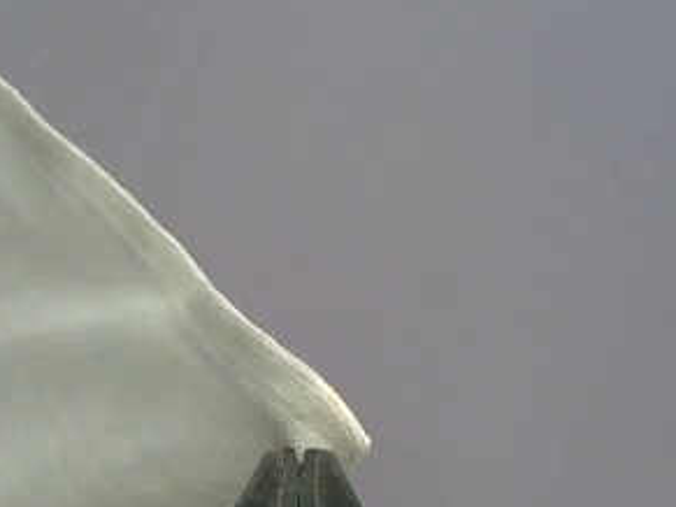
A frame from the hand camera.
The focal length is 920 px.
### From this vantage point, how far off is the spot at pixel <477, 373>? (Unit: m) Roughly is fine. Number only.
0.80

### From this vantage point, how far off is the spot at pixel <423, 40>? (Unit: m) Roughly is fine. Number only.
0.77

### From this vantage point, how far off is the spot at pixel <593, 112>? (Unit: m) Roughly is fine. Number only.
0.73

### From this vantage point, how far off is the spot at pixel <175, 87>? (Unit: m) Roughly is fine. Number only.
0.88

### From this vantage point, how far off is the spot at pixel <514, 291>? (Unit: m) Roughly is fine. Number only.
0.78

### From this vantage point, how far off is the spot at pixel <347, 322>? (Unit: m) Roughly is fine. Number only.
0.85

